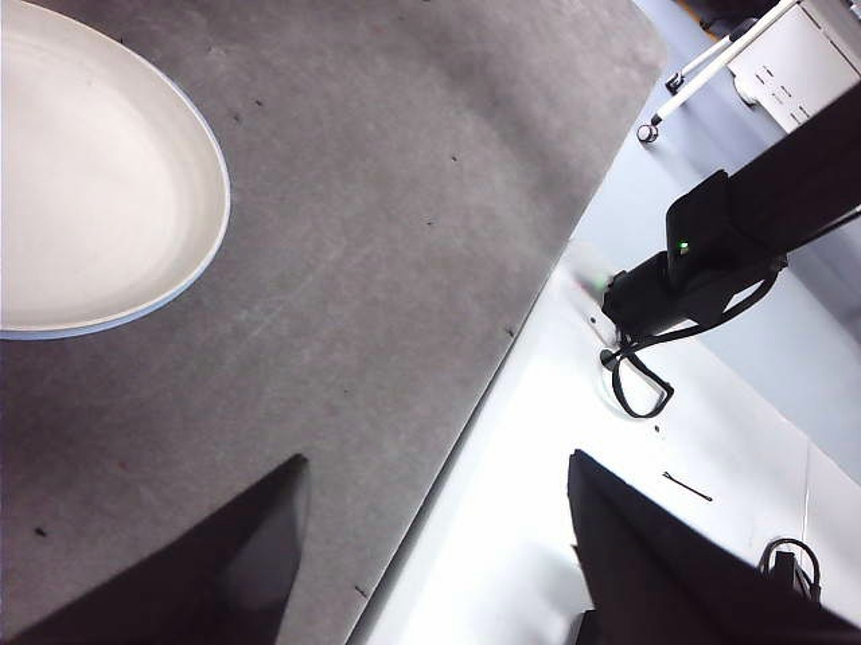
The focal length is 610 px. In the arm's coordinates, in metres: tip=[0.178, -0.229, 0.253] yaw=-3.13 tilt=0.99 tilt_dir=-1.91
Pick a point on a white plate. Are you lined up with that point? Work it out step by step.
White plate: at (117, 187)
Where the gripper would land if lowered vertically: (226, 604)
Error right in the image ≈ -0.100 m
Error up in the image ≈ 0.207 m
Image right, in the arm's axes = (cos(yaw), sin(yaw)) = (cos(-3.13), sin(-3.13)) = (-1.000, -0.012)
Image up, in the arm's axes = (-sin(yaw), cos(yaw)) = (0.012, -1.000)
Move = error right × image right + error up × image up = -0.100 × (-1.000, -0.012) + 0.207 × (0.012, -1.000) = (0.102, -0.206) m
Target = tip + move = (0.178, -0.229) + (0.102, -0.206) = (0.280, -0.435) m
Length of the move = √(0.102² + (-0.206)²) = 0.230 m
Lined up (within 0.02 m)? 0.230 ≥ 0.02, so no
